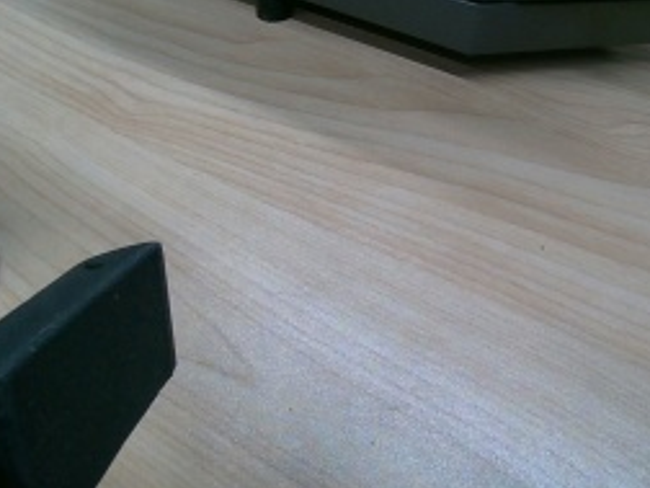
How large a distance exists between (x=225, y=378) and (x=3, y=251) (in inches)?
2.85

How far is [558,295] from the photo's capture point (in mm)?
136

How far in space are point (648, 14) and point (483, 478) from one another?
0.184 m

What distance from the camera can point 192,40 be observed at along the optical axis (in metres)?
0.234

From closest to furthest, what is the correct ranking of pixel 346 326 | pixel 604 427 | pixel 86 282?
pixel 86 282 → pixel 604 427 → pixel 346 326

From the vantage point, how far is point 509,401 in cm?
11.8

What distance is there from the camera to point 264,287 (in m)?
0.143

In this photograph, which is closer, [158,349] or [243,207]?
[158,349]

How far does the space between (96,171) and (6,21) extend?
12.4 cm

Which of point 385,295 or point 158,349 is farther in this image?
point 385,295

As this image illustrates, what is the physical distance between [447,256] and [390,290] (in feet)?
0.063

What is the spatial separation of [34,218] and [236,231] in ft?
0.183

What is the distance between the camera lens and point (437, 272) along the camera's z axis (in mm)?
144

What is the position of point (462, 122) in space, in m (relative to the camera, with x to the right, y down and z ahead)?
(0.048, -0.042, 0.189)

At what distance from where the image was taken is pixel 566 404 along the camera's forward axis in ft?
0.381

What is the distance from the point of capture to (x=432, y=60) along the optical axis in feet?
0.716

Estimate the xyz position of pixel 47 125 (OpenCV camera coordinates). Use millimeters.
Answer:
(-91, -40, 195)

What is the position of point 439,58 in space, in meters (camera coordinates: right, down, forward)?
(0.047, -0.075, 0.220)

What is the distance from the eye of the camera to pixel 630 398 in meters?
0.116

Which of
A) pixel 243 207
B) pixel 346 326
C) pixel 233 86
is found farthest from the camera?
pixel 233 86

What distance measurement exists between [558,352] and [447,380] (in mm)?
27

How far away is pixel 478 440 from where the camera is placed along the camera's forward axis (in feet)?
0.370

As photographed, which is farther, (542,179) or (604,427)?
(542,179)
